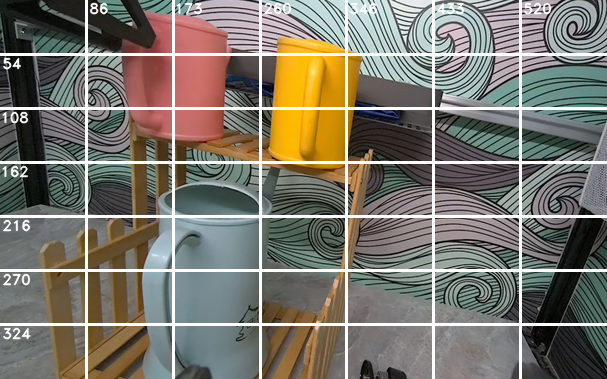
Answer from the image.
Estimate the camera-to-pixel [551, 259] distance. roughly 54.9 centimeters
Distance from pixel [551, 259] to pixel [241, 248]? roughly 60.3 centimeters
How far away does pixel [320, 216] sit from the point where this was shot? roughly 68.5 centimeters
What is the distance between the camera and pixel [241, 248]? roughly 33.8 centimeters
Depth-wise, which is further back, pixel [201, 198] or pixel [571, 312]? pixel [571, 312]
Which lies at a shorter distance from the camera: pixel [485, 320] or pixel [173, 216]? pixel [173, 216]
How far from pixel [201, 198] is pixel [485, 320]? roughly 56.9 centimeters
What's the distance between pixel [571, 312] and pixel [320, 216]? roughly 52.8 centimeters
